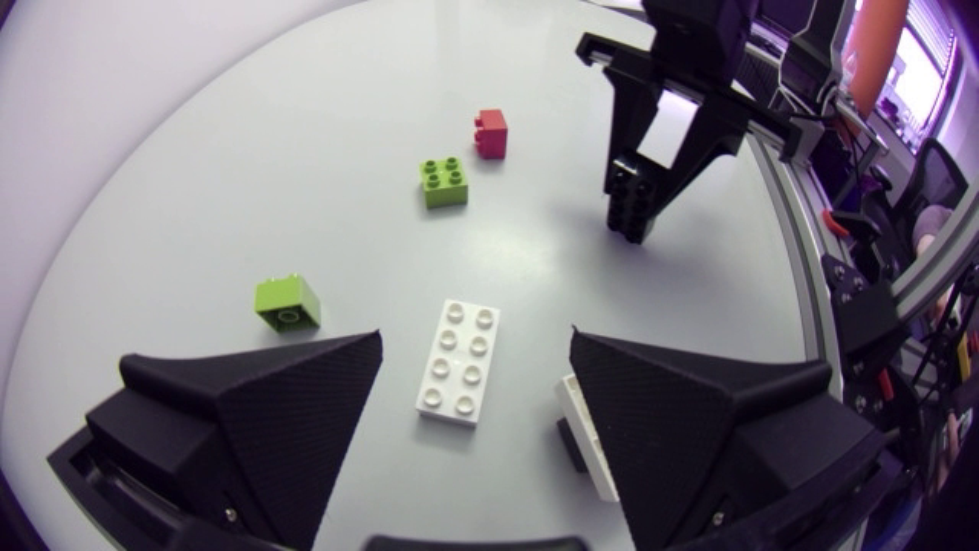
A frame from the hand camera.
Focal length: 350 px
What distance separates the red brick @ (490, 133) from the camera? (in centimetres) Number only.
26.9
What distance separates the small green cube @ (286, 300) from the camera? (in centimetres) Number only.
17.2
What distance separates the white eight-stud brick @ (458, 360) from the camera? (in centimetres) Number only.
17.0
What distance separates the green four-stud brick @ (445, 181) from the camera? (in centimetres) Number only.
24.5
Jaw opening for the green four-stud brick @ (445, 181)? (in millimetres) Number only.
31
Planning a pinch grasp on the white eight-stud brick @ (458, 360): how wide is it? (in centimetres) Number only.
3.0
